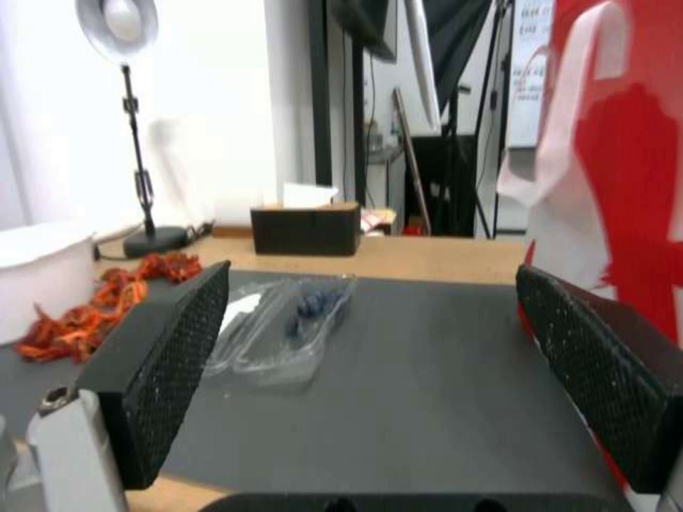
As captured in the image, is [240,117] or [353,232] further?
[240,117]

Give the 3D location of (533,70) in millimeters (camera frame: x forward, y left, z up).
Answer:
(2272, -1267, 949)

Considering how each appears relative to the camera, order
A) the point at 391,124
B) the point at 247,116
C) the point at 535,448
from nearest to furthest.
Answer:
the point at 535,448, the point at 247,116, the point at 391,124

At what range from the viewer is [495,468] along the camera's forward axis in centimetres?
28.5

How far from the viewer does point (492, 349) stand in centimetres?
42.7

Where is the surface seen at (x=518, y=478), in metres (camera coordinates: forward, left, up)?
(0.276, -0.141, -0.131)

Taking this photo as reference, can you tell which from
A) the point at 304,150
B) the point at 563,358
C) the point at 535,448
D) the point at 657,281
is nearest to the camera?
the point at 563,358

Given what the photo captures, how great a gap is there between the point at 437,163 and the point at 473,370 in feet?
7.856

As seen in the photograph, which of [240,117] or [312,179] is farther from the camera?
[312,179]

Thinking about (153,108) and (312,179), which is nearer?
(153,108)

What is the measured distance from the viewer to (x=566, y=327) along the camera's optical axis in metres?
0.097

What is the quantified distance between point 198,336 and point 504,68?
2695mm

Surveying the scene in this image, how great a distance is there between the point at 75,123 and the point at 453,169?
1626 millimetres

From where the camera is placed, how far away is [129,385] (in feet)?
0.219

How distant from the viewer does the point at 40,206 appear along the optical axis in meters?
1.106

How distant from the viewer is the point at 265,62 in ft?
2.784

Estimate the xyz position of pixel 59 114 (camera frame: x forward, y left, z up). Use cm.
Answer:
(101.2, 83.8, 32.5)

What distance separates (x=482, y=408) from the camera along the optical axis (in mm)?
343

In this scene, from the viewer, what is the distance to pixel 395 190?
2.336m

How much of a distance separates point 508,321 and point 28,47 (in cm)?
134.6

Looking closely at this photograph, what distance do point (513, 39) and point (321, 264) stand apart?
2.249m

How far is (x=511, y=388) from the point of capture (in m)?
0.365

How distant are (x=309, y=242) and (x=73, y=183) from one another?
833mm
